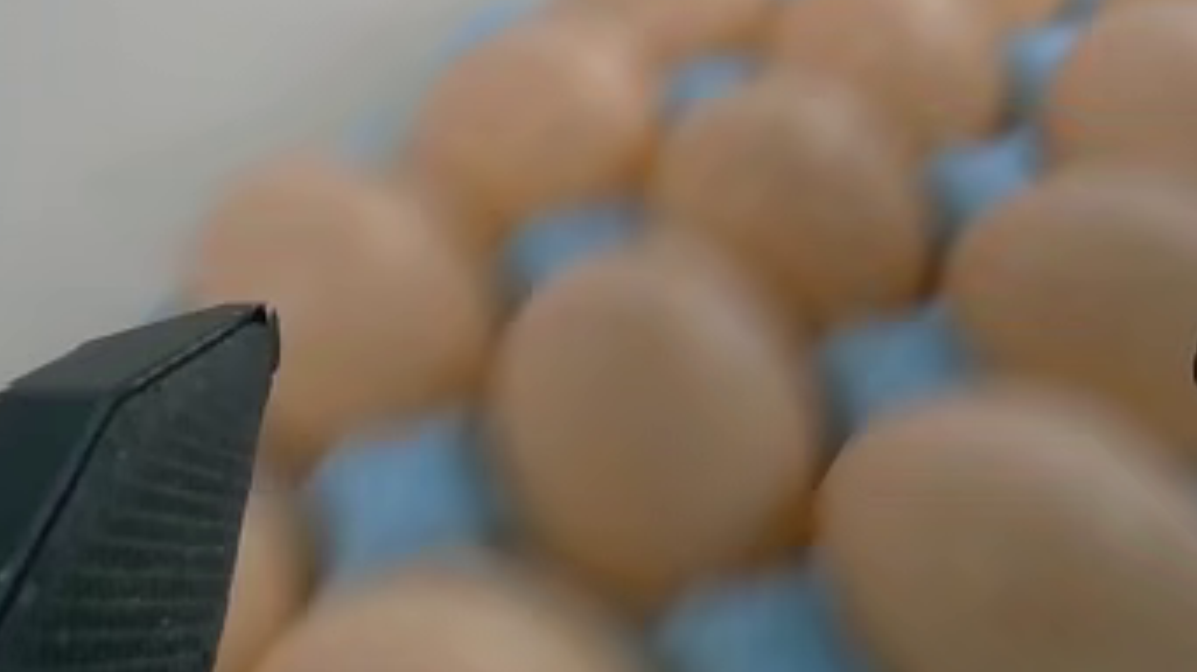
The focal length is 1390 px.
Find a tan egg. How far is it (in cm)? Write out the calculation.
Pixel: (778, 169)
Edges: (689, 109), (926, 278)
Apparent size = sqrt((926 - 689)^2 + (278 - 109)^2) = 291 px
Actual size ≈ 3.9 cm
Distance from the camera = focal length * actual size / apparent size = 1390 * 3.9 / 291 = 18.6 cm
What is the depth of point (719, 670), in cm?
12.6
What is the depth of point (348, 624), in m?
0.126
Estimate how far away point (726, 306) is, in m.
0.149
